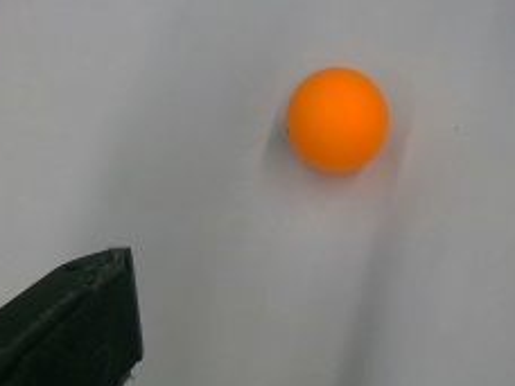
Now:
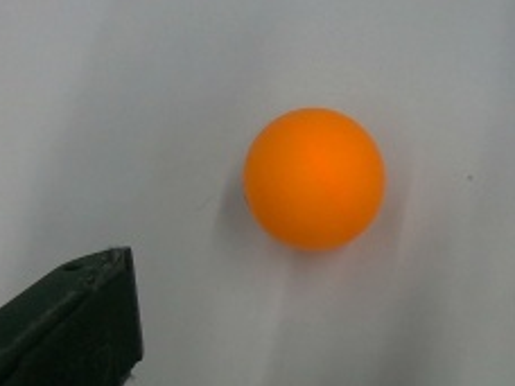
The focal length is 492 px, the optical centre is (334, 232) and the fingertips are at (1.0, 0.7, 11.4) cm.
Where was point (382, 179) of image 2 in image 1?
[387, 121]
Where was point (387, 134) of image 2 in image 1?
[395, 96]
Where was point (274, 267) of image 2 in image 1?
[304, 190]
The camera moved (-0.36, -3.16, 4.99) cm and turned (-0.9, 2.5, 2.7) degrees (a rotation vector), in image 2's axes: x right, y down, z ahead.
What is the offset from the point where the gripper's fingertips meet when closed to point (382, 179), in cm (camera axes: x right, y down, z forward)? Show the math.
Match in image 1: (387, 121)
Lens distortion: small
With the camera's turn undone = (387, 121) rotated by (0.9, -2.5, -2.7) degrees = (360, 111)
Shift in y = 111 − 179 = -68 px
Pixels from centre = 111 − 232 = -121 px
Depth = (focal length × move down − pixels from centre × move ahead) ÷ shift = (492 × (-3.16) − (-121) × 4.99) ÷ (-68) = (-1554.72 − (-603.79)) ÷ (-68) = -950.93 ÷ (-68) = 14.0 cm
Right of the camera = (x − centre x) × depth ÷ focal length = (382 − 334) × 14.0 ÷ 492 = 1.4 cm
Down from the camera = (y − centre y) × depth ÷ focal length = (179 − 232) × 14.0 ÷ 492 = -1.5 cm
From the fingertips = (right, down, depth) − fingertips = (1.4, -1.5, 14.0) − (1.0, 0.7, 11.4) = (0.4, -2.2, 2.6) cm
Between the fingers? no
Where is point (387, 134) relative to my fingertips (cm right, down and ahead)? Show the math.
Match in image 1: (395, 96)
Lens distortion: small
With the camera's turn undone = (395, 96) rotated by (0.9, -2.5, -2.7) degrees = (367, 86)
Shift in y = 86 − 134 = -48 px
Pixels from centre = 86 − 232 = -146 px
Depth = (focal length × move down − pixels from centre × move ahead) ÷ shift = (492 × (-3.16) − (-146) × 4.99) ÷ (-48) = (-1554.72 − (-728.54)) ÷ (-48) = -826.18 ÷ (-48) = 17.2 cm
Right of the camera = (x − centre x) × depth ÷ focal length = (387 − 334) × 17.2 ÷ 492 = 1.9 cm
Down from the camera = (y − centre y) × depth ÷ focal length = (134 − 232) × 17.2 ÷ 492 = -3.4 cm
From the fingertips = (right, down, depth) − fingertips = (1.9, -3.4, 17.2) − (1.0, 0.7, 11.4) = (0.9, -4.1, 5.8) cm
Between the fingers? no
